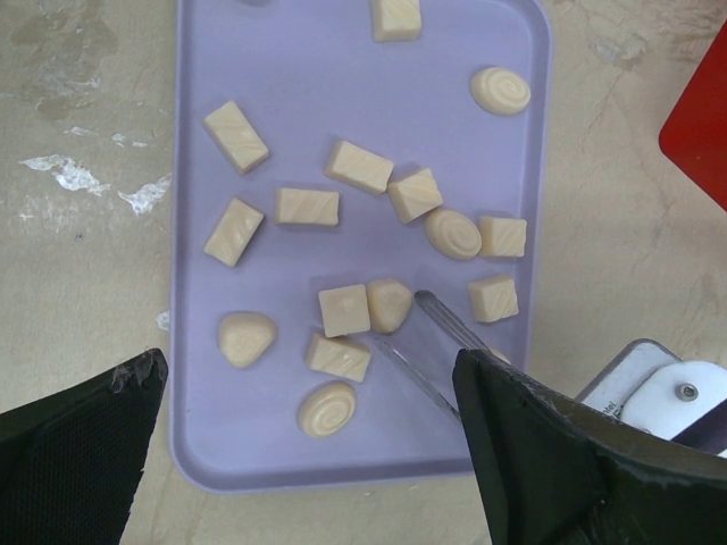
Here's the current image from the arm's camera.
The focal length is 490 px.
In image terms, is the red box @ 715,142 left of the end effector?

no

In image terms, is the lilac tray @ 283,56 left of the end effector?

yes

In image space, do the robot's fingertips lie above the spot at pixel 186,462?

yes

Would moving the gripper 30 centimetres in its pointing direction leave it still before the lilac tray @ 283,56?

no

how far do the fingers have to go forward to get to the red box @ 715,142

about 19 centimetres

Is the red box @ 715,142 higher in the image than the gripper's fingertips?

yes

